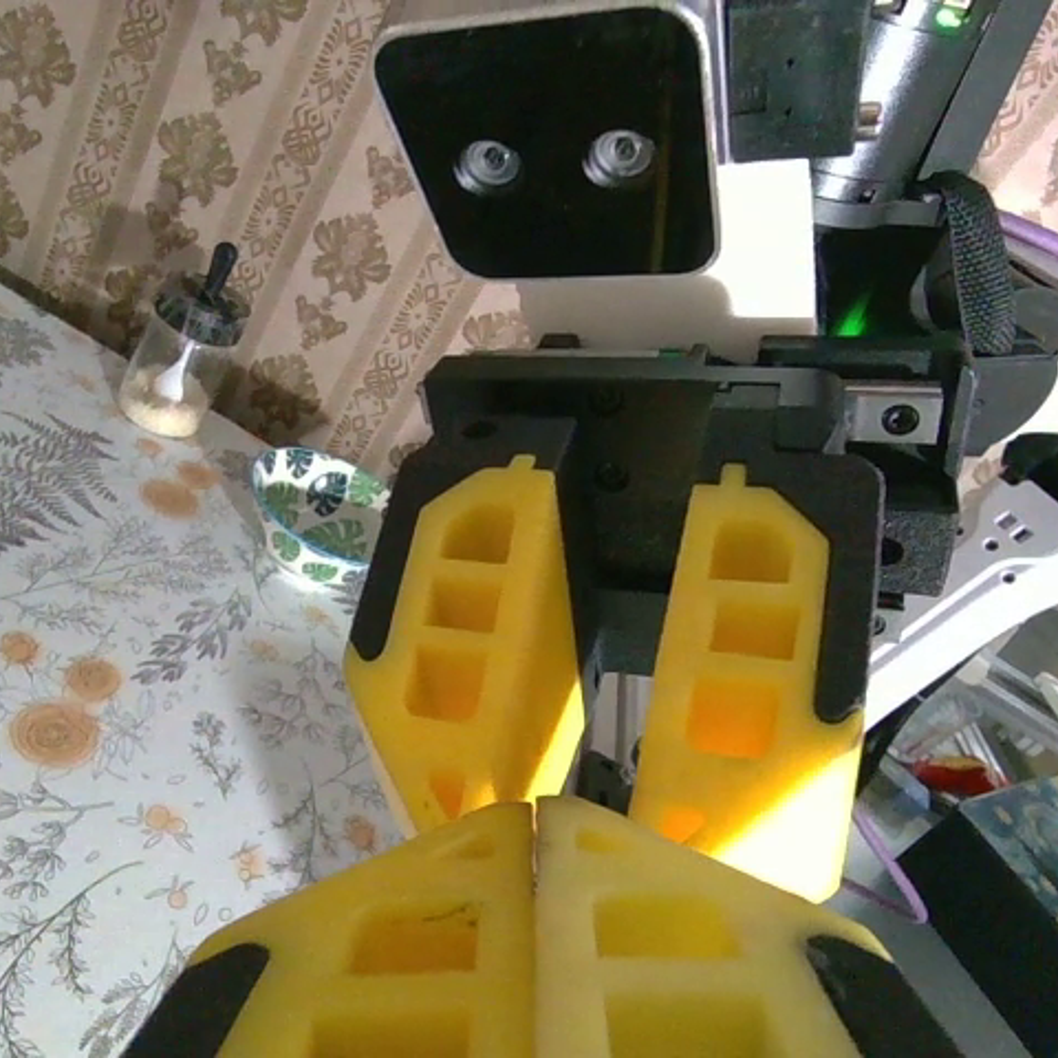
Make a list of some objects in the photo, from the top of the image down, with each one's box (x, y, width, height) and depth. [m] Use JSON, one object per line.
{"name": "glass sugar jar", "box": [117, 242, 132, 194], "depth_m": 0.633}
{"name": "green patterned bowl", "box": [251, 447, 139, 139], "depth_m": 0.647}

